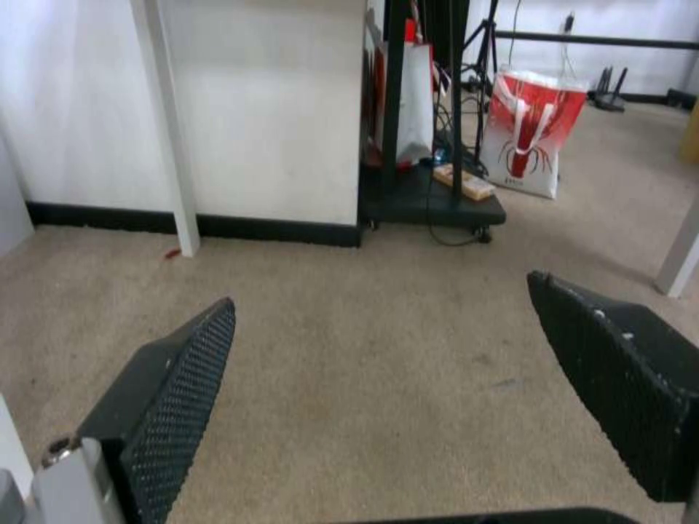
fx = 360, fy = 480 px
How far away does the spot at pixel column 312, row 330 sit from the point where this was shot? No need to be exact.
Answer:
28 inches from the camera.
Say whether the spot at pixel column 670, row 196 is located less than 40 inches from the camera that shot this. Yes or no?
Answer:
No.
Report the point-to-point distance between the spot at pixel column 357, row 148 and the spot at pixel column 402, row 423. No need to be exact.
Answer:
Straight line: 20 inches.
